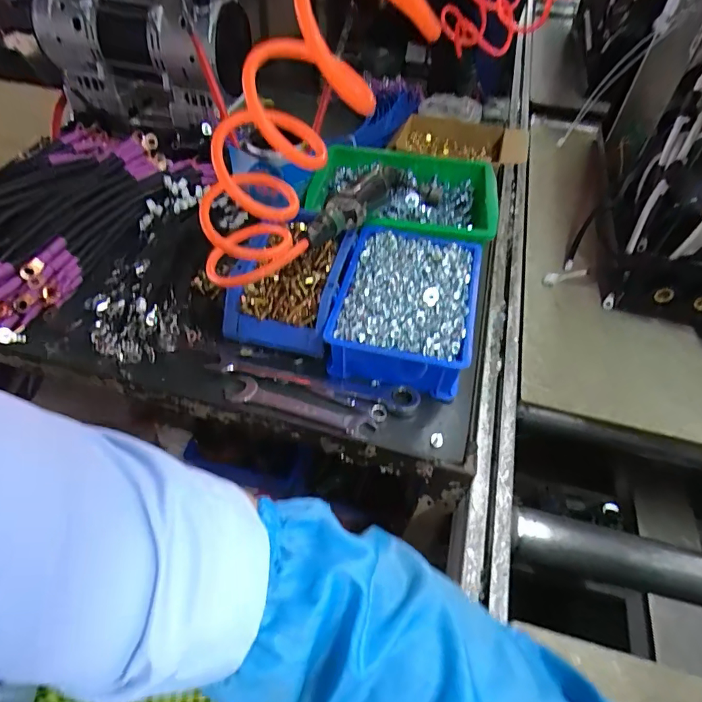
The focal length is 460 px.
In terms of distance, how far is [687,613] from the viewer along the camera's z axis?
56.4 cm

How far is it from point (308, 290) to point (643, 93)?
65.2 centimetres

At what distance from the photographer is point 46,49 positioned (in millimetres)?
719

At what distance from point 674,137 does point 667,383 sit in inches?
12.29

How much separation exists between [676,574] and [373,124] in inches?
29.15

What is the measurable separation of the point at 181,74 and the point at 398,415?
641mm

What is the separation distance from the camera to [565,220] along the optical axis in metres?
0.728

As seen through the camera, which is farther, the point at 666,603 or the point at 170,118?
the point at 170,118

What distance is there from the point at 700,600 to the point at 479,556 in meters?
0.213

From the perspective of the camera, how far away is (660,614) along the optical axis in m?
0.575

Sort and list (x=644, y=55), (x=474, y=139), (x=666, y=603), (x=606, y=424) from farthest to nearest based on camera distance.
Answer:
(x=474, y=139) → (x=644, y=55) → (x=666, y=603) → (x=606, y=424)

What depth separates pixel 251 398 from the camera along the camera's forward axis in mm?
473

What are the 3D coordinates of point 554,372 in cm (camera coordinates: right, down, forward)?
(23.6, 2.5, 53.0)

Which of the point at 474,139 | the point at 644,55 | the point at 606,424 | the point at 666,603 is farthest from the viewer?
the point at 474,139

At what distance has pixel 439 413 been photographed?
18.94 inches

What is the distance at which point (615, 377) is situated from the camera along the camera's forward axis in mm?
525

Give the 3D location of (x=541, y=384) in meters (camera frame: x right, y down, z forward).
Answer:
(0.216, 0.038, 0.517)

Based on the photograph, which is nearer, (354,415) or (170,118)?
(354,415)

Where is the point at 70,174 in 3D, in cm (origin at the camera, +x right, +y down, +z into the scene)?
(-38.5, -24.2, 62.4)

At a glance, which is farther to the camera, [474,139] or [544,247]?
[474,139]

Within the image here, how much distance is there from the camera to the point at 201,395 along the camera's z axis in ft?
1.541

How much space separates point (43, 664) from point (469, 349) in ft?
1.266

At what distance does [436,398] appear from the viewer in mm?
488
